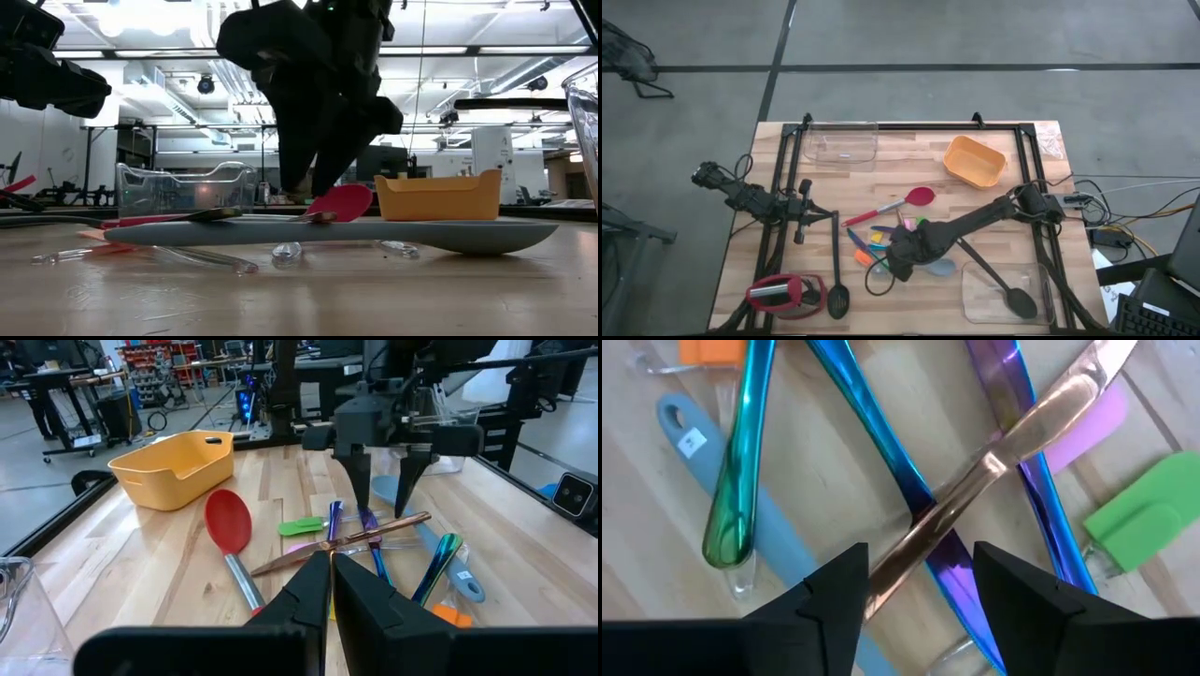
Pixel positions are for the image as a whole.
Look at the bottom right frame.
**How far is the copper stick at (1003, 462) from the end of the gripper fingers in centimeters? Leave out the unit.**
6

